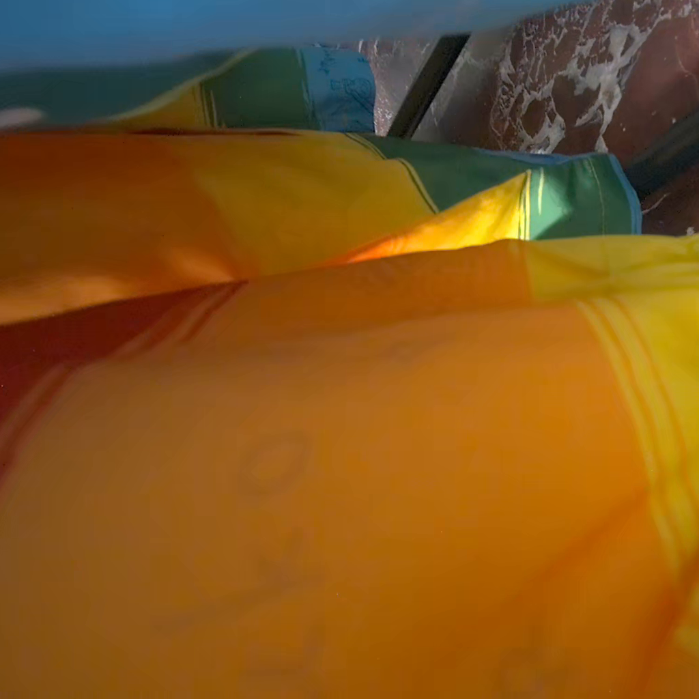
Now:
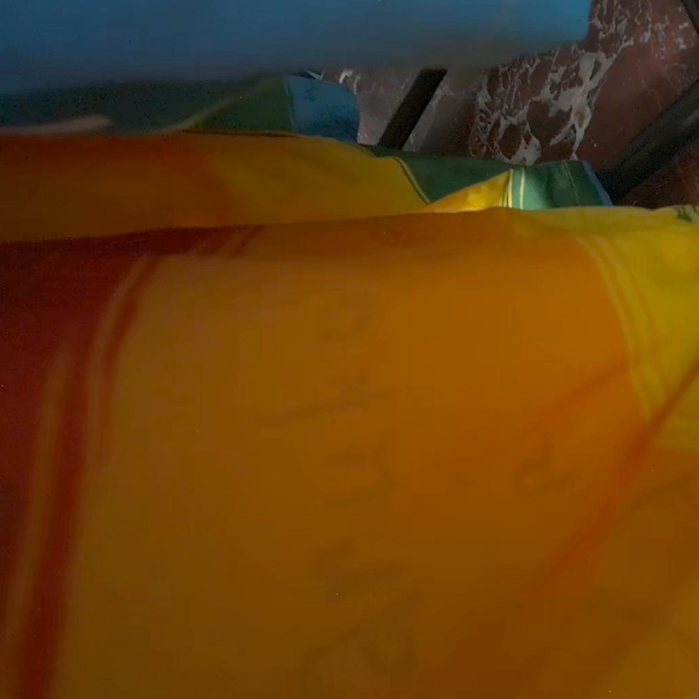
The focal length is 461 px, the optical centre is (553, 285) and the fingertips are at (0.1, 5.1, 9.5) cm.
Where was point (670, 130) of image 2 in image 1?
out of view
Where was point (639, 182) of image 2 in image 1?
[672, 176]
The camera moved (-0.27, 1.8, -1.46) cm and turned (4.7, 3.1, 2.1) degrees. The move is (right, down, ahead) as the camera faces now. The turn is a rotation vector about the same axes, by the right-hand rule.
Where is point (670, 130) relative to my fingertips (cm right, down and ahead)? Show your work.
In image 1: out of view, so can't triangulate
Depth by eye ~ 20.3 cm
Right of the camera ~ 5.2 cm
Down from the camera ~ -6.4 cm
From the fingertips = (right, down, depth) - fingertips = (5.2, -6.4, 20.3) - (0.1, 5.1, 9.5) = (5.1, -11.5, 10.8) cm
Between the fingers? no
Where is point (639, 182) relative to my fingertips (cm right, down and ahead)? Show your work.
In image 1: (672, 176)
Lens distortion: small
Without the rotation = (672, 176) rotated by (-4.7, -3.1, -2.1) degrees = (641, 213)
Parallax in y = 213 - 182 = 31 px
Pixels from centre = 213 - 285 = -72 px
Depth = (focal length * move down - pixels from centre * move ahead) / parallax = (461 * 1.8 - (-72) * (-1.46)) / 31 = (829.8 - 105.12) / 31 = 724.68 / 31 = 23.4 cm
Right of the camera ~ 4.4 cm
Down from the camera ~ -4.9 cm
From the fingertips = (right, down, depth) - fingertips = (4.4, -4.9, 23.4) - (0.1, 5.1, 9.5) = (4.3, -10.0, 13.9) cm
Between the fingers? no
